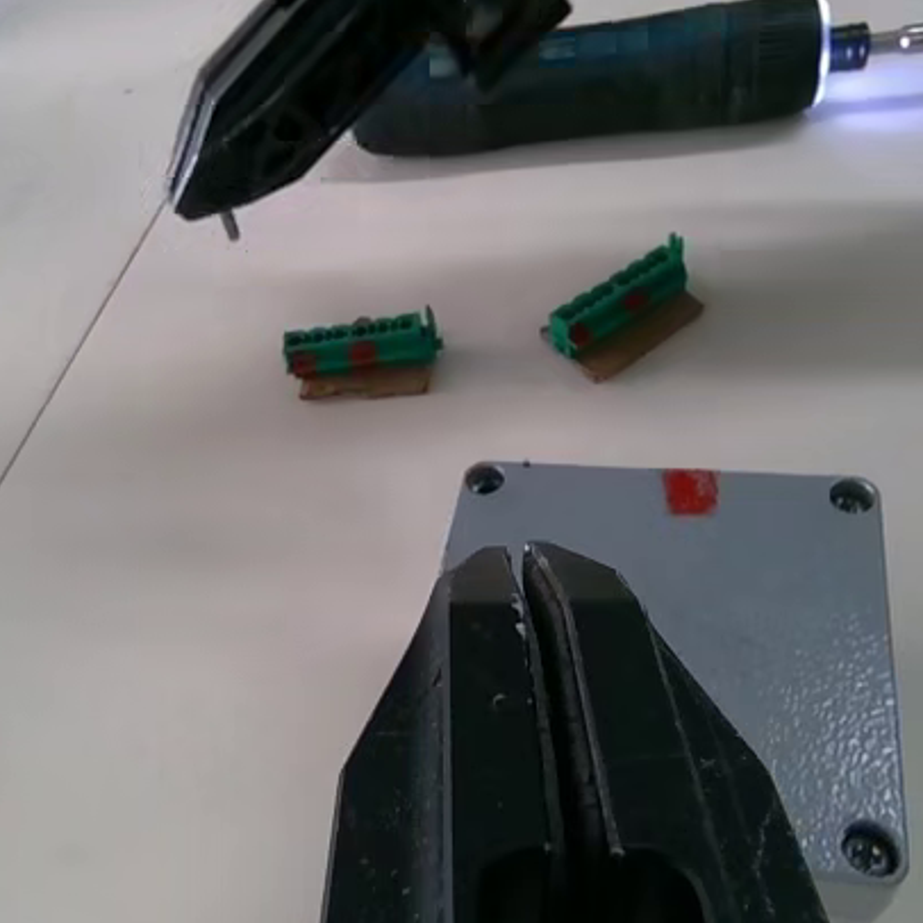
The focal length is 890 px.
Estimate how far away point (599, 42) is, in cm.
30.2
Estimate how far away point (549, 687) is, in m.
0.072
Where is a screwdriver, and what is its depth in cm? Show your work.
Pixel: (755, 60)
Opposite edges: (684, 11), (701, 126)
Span in the image = sqrt((701 - 684)^2 + (126 - 11)^2) = 116 px
True span ≈ 3.8 cm
Depth = focal length * true span / span in the image = 890 * 3.8 / 116 = 29.2 cm
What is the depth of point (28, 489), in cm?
28.5
